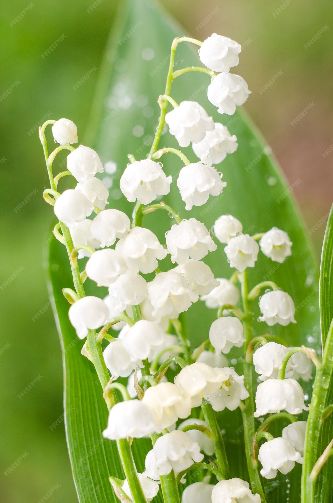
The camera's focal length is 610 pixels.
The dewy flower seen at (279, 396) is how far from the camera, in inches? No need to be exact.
4 inches.
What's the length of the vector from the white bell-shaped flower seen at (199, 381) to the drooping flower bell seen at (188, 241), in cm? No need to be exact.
2 centimeters.
